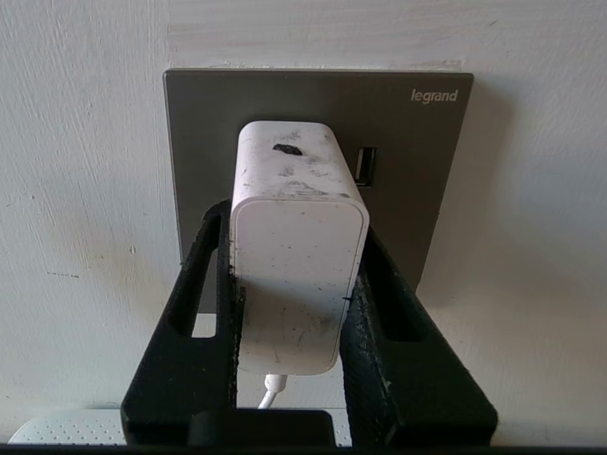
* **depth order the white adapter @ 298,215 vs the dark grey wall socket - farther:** the dark grey wall socket
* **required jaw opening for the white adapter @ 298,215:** 3 cm
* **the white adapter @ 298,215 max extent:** 7 cm
